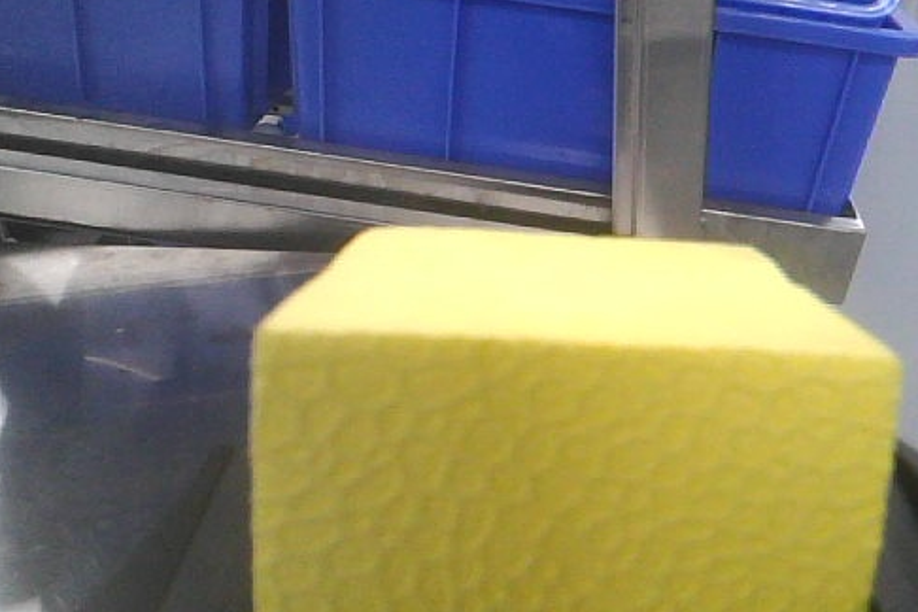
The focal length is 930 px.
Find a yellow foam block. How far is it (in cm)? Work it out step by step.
Position in the image: (569, 475)
Edge pixels: (254, 481), (886, 481)
Apparent span = 886 - 254 = 632 px
Physical span: about 5.5 cm
Distance from the camera = focal length * physical span / apparent span = 930 * 5.5 / 632 = 8.1 cm
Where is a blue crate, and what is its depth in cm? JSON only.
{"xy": [465, 65], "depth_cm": 70.9}
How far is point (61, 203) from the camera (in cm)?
70.4
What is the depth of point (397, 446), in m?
0.079
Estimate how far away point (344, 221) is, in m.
0.696
